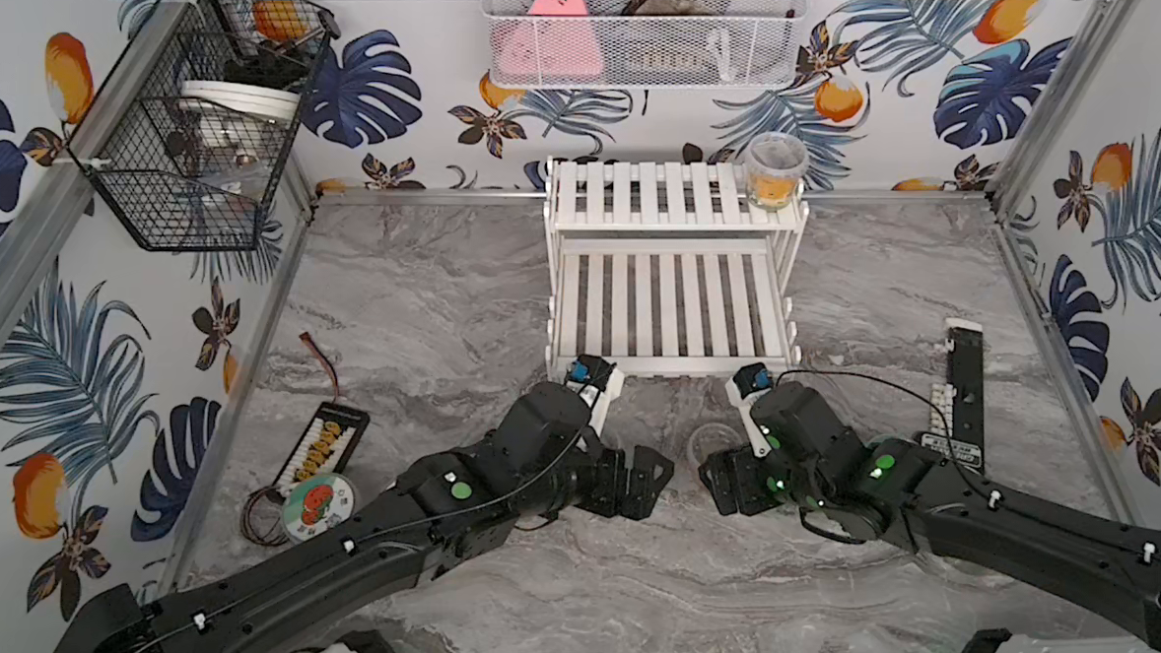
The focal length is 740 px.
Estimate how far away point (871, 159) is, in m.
1.234
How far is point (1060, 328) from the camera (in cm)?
113.5
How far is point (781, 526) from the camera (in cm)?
89.7
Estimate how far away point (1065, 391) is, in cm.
103.2
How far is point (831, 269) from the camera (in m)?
1.150
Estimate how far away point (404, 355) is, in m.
1.046
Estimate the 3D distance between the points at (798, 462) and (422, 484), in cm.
32.9
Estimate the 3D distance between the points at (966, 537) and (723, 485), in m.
0.263
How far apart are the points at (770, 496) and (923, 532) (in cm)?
19.9
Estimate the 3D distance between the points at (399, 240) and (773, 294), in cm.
60.6
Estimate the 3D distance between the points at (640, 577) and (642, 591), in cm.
1.5
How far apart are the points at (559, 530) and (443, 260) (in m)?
0.476
